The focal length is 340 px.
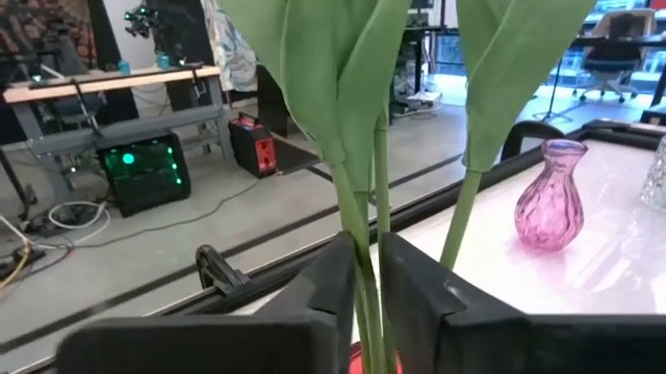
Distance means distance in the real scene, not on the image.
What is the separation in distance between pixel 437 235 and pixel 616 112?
4223 millimetres

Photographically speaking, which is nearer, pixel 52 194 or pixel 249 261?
pixel 249 261

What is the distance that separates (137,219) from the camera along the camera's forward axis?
85.09 inches

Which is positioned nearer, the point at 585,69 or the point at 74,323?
the point at 74,323

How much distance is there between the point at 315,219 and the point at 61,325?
1.28 meters

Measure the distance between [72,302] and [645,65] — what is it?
16.807ft

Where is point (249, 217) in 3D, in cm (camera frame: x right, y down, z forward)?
(-54.8, 17.2, 211.8)

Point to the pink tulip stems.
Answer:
(366, 239)

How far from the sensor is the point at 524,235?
0.35 metres

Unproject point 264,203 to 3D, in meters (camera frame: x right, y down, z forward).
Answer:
(-0.483, 0.087, 2.278)

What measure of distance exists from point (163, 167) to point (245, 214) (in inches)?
26.37

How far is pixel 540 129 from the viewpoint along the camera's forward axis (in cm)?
60.4

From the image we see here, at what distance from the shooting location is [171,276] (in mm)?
1641

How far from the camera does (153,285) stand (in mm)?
1594

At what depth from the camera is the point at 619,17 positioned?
3576mm

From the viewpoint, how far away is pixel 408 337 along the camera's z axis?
0.257 ft

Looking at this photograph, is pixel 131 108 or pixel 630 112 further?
pixel 630 112

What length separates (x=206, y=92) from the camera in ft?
8.75
